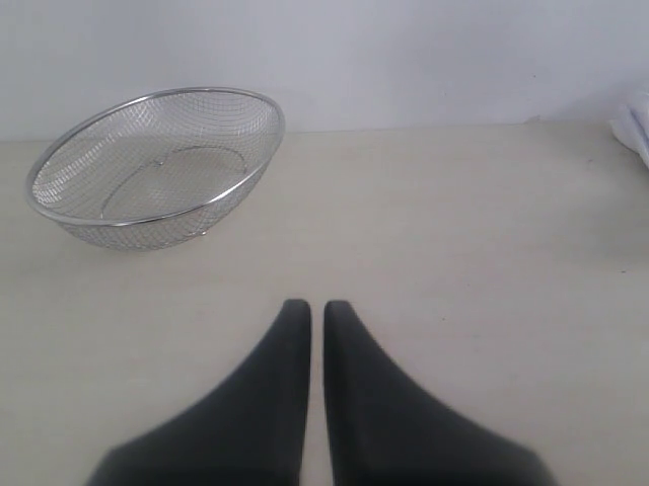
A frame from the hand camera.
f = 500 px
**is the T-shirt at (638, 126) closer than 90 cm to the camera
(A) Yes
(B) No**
(A)

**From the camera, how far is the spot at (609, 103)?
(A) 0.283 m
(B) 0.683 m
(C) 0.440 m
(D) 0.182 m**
(B)

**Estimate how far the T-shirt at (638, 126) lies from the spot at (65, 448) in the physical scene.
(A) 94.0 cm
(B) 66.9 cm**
(B)

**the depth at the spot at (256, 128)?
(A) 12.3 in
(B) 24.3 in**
(B)

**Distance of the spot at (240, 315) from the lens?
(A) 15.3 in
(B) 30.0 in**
(A)

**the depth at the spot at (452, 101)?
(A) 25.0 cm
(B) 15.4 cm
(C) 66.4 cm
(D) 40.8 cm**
(C)

